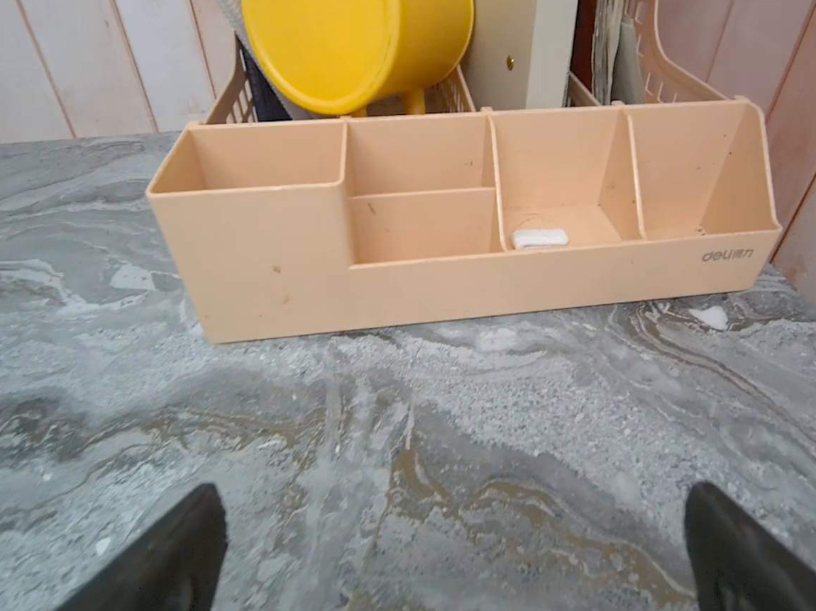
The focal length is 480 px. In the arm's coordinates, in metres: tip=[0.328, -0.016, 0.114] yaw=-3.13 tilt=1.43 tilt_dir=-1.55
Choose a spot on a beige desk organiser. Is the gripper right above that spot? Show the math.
Beige desk organiser: at (467, 293)
Going straight down, the gripper lands: below the image
Gap right in the image ≈ 0.001 m
Gap up in the image ≈ 0.156 m
Image right, in the arm's axes = (cos(yaw), sin(yaw)) = (cos(-3.13), sin(-3.13)) = (-1.000, -0.012)
Image up, in the arm's axes = (-sin(yaw), cos(yaw)) = (0.012, -1.000)
Move = gap right × image right + gap up × image up = 0.001 × (-1.000, -0.012) + 0.156 × (0.012, -1.000) = (0.001, -0.156) m
New position = tip + move = (0.328, -0.016) + (0.001, -0.156) = (0.329, -0.172) m
Length of the move = √(0.001² + (-0.156)²) = 0.156 m
Lined up (within 0.02 m)? 0.156 ≥ 0.02, so no
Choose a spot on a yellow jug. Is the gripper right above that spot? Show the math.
Yellow jug: at (355, 12)
Going straight down, the gripper lands: below the image
Gap right in the image ≈ -0.057 m
Gap up in the image ≈ 0.213 m
Image right, in the arm's axes = (cos(yaw), sin(yaw)) = (cos(-3.13), sin(-3.13)) = (-1.000, -0.012)
Image up, in the arm's axes = (-sin(yaw), cos(yaw)) = (0.012, -1.000)
Move = gap right × image right + gap up × image up = -0.057 × (-1.000, -0.012) + 0.213 × (0.012, -1.000) = (0.060, -0.212) m
New position = tip + move = (0.328, -0.016) + (0.060, -0.212) = (0.388, -0.228) m
Length of the move = √(0.060² + (-0.212)²) = 0.220 m
Lined up (within 0.02 m)? 0.220 ≥ 0.02, so no
